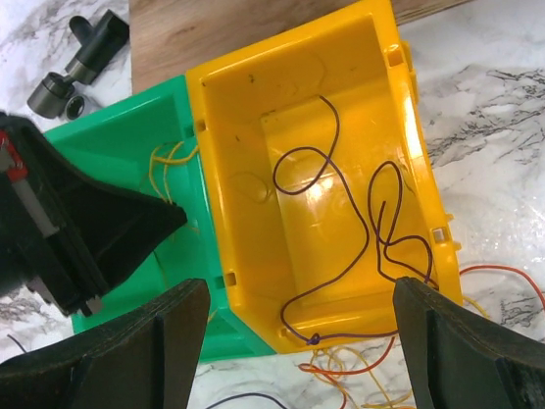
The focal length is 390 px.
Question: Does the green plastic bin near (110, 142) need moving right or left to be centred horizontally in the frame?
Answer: right

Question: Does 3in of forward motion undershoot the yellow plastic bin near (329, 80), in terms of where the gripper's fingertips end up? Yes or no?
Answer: yes

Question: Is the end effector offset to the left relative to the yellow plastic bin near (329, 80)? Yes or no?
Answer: yes

